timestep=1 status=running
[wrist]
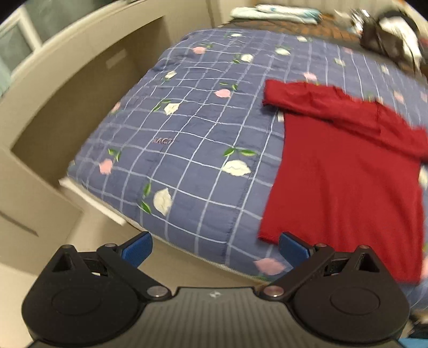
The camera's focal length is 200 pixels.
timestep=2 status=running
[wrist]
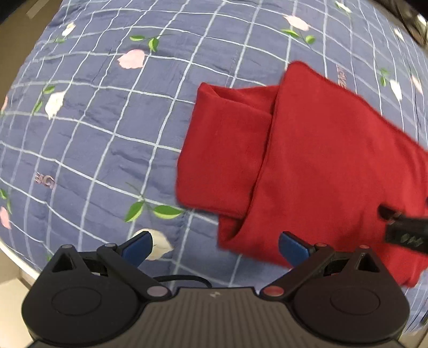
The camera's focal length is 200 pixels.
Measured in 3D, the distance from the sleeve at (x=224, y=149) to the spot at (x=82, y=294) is 18.1 cm.
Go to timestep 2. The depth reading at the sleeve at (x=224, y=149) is 20.4 cm.
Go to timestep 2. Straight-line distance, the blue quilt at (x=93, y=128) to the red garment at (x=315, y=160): 29.9 cm.
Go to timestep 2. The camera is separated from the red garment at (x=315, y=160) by 22.7 cm.
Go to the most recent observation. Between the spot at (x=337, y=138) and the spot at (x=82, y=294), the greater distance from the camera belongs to the spot at (x=337, y=138).
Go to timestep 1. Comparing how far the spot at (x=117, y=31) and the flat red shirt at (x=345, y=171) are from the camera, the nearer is the flat red shirt at (x=345, y=171).
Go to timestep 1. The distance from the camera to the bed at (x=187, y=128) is 47.4 cm.
